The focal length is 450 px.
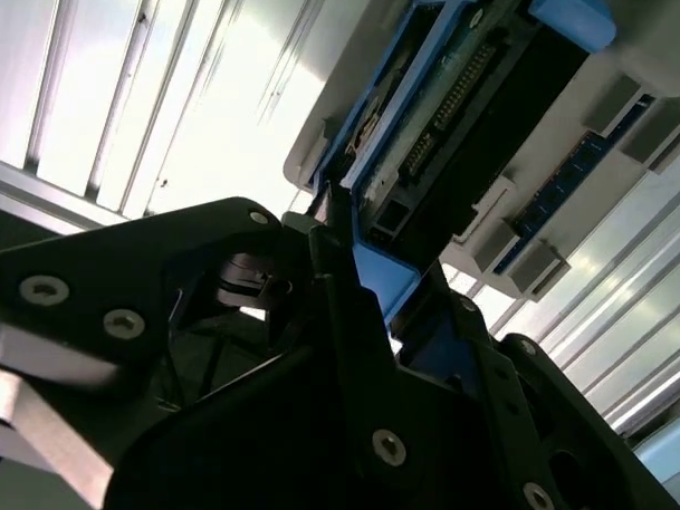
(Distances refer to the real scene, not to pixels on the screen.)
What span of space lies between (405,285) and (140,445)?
80 mm

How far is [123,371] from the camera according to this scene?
6.1cm

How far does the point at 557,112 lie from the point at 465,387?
231mm

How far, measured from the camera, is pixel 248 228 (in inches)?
4.00

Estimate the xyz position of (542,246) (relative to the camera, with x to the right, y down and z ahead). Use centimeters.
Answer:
(14.1, -0.6, 30.8)

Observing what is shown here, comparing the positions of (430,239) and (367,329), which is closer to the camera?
(367,329)

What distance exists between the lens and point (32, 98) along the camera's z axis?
26.6cm

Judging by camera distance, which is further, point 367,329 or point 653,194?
point 653,194

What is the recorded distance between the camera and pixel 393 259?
118 millimetres

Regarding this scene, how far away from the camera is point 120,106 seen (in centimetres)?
27.0

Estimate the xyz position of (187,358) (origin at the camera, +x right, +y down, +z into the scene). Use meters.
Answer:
(-0.459, 0.312, 1.331)

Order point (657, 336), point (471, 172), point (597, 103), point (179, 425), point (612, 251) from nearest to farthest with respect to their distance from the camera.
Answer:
point (179, 425), point (471, 172), point (597, 103), point (612, 251), point (657, 336)

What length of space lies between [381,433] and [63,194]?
1.004 feet

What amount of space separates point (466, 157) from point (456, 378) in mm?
52

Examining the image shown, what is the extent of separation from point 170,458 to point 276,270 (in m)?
0.059

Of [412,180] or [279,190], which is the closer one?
[412,180]

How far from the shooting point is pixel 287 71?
0.857ft

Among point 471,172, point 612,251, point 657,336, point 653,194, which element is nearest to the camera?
point 471,172

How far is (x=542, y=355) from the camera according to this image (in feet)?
0.378

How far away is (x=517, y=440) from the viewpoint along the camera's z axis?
3.01 inches

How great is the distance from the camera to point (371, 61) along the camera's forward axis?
25.5 centimetres

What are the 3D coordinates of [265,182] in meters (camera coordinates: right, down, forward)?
(-0.049, -0.048, 0.295)

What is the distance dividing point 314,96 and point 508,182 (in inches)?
5.16
